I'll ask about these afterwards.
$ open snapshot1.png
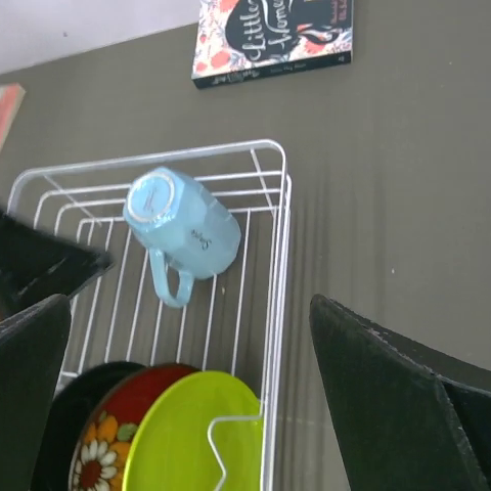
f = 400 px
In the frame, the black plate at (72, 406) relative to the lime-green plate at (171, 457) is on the left.
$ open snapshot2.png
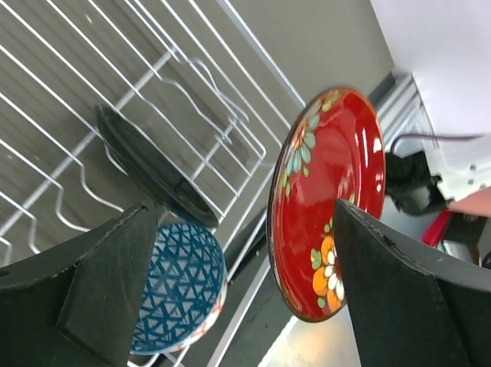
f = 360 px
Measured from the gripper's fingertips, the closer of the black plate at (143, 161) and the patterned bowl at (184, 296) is the black plate.
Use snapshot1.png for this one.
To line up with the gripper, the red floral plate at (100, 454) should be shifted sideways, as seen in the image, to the right.
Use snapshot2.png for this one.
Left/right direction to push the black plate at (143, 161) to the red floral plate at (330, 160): right.
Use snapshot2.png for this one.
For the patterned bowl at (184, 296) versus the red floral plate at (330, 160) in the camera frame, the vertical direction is down.
